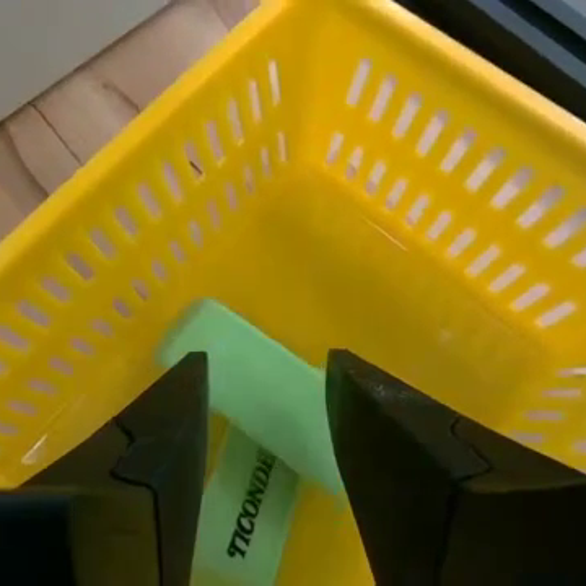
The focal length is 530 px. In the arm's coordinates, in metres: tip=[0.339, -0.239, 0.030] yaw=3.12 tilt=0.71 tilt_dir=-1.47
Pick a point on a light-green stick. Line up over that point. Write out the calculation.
Light-green stick: pixel (246, 427)
Spot straight below the gripper: (279, 386)
Offset right in the image ≈ -0.008 m
Offset up in the image ≈ -0.009 m
Image right, in the arm's axes = (cos(yaw), sin(yaw)) = (cos(3.12), sin(3.12)) = (-1.000, 0.022)
Image up, in the arm's axes = (-sin(yaw), cos(yaw)) = (-0.022, -1.000)
Move = offset right * image right + offset up * image up = -0.008 * (-1.000, 0.022) + (-0.009) * (-0.022, -1.000) = (0.008, 0.009) m
Target = tip + move = (0.339, -0.239) + (0.008, 0.009) = (0.347, -0.230) m
Distance to move = sqrt(0.008^2 + 0.009^2) = 0.012 m
Lined up before the move (within 0.02 m)? 0.012 < 0.02, so yes
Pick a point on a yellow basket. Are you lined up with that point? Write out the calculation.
Yellow basket: pixel (474, 244)
Spot straight below the gripper: (279, 386)
Offset right in the image ≈ 0.049 m
Offset up in the image ≈ 0.035 m
Image right, in the arm's axes = (cos(yaw), sin(yaw)) = (cos(3.12), sin(3.12)) = (-1.000, 0.022)
Image up, in the arm's axes = (-sin(yaw), cos(yaw)) = (-0.022, -1.000)
Move = offset right * image right + offset up * image up = 0.049 * (-1.000, 0.022) + 0.035 * (-0.022, -1.000) = (-0.050, -0.034) m
Target = tip + move = (0.339, -0.239) + (-0.050, -0.034) = (0.289, -0.273) m
Distance to move = sqrt((-0.050)^2 + (-0.034)^2) = 0.060 m
Lined up (within 0.02 m)? 0.060 >= 0.02, so no
